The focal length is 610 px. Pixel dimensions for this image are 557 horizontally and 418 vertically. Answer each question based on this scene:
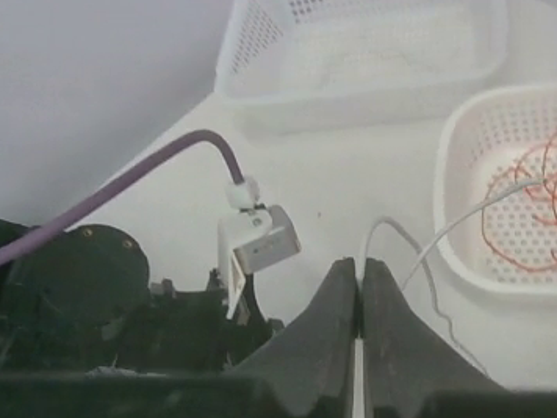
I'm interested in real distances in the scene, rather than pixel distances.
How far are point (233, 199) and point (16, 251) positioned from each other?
0.137 meters

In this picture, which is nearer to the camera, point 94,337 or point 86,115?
point 94,337

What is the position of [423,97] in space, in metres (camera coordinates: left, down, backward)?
(-0.166, -0.129, -0.680)

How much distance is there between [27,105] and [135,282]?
57.5cm

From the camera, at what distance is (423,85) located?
2.123ft

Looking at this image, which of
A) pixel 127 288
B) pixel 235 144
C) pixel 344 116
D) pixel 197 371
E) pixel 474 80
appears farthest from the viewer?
pixel 235 144

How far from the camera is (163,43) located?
90.7 centimetres

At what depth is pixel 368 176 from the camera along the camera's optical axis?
74.2 centimetres

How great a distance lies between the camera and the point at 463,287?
62.0 centimetres

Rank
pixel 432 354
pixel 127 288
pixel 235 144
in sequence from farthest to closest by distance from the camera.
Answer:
pixel 235 144
pixel 127 288
pixel 432 354

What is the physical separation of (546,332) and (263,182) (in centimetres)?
39.2

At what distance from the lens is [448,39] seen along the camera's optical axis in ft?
2.656

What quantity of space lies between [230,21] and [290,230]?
49.9cm

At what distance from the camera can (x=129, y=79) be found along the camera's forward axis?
906 mm

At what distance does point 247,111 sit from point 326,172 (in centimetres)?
12.1

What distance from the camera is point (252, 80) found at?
82.7 centimetres

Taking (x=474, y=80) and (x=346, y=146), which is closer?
(x=474, y=80)

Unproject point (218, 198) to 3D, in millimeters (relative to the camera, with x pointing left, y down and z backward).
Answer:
(74, -17, -808)

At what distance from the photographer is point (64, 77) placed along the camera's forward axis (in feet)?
2.783

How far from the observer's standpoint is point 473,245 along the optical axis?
63.2 cm

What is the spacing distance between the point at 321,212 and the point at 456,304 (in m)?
0.203

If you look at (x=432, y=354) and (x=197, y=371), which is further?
(x=197, y=371)

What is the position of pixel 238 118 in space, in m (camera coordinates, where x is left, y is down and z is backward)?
(0.052, -0.130, -0.873)
